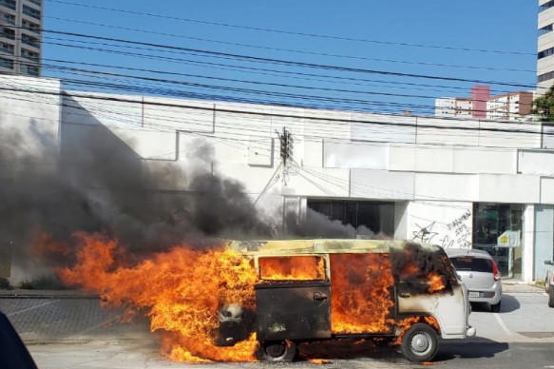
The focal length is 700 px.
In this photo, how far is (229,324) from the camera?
10694mm

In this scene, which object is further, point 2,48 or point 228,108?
point 228,108

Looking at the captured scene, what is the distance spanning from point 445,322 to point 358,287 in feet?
5.09

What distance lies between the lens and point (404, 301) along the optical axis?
36.4ft

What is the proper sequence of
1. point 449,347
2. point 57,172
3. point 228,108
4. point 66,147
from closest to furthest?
point 449,347
point 57,172
point 66,147
point 228,108

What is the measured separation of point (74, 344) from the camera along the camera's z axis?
41.9 feet

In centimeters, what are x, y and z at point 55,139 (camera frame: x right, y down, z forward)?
(-588, -119, 1872)

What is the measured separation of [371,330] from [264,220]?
7959 mm

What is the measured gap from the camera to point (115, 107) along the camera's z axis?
22.8 m

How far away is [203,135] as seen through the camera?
24.3 m

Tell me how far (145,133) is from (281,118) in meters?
4.94

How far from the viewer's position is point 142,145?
23.1m

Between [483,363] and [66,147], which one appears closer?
[483,363]

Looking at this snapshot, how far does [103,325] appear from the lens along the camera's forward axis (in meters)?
14.3

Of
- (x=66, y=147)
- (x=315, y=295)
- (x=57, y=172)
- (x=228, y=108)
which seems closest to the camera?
(x=315, y=295)

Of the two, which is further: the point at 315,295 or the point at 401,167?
the point at 401,167

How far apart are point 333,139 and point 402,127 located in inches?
109

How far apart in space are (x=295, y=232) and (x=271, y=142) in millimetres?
7720

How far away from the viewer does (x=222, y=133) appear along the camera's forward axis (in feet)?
80.4

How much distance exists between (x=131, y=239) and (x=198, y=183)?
19.7 feet

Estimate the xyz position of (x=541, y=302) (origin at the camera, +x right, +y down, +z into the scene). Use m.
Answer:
(7.45, 3.34, 19.68)

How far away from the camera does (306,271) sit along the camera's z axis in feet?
35.8

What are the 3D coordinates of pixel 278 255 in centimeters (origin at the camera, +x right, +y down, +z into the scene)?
(3, 111, 1091)
